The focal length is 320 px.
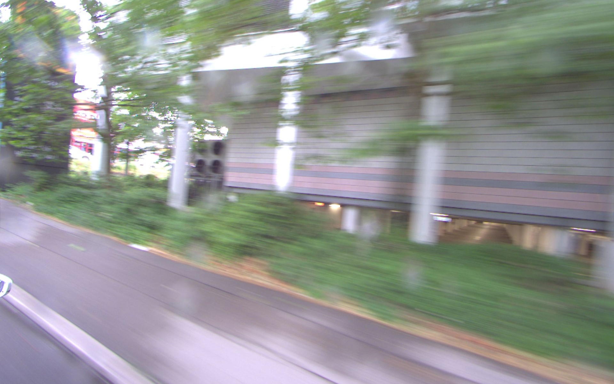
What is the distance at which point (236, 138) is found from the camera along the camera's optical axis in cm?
1702

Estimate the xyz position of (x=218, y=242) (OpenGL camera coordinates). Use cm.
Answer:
(-161, -71, -562)

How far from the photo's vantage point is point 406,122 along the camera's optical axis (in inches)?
141

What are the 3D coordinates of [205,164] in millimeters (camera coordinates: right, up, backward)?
(-6527, 2172, -20068)

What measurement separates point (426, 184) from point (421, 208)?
0.71m

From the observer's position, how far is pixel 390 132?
3634 mm

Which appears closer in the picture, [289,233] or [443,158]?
[289,233]

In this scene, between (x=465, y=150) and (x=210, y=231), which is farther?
(x=465, y=150)

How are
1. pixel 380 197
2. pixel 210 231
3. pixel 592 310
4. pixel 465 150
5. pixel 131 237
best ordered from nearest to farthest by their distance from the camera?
pixel 592 310 → pixel 210 231 → pixel 131 237 → pixel 465 150 → pixel 380 197

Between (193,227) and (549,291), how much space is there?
18.7ft

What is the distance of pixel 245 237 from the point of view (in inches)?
221

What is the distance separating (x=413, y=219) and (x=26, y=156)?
72.8 ft

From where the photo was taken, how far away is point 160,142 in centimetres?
2147

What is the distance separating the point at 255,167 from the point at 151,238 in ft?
33.5

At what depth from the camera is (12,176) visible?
40.0 feet

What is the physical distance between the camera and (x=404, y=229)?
16.2 feet

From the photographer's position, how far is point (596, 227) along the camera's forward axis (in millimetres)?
9416

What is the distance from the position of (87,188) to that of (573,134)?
13.1 metres

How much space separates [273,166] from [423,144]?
41.0 ft

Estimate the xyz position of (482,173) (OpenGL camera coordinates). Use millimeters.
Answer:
(6009, 901, -10915)

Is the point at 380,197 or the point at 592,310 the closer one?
the point at 592,310

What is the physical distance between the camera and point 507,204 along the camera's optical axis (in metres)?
10.5

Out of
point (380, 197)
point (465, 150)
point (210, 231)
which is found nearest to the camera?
point (210, 231)
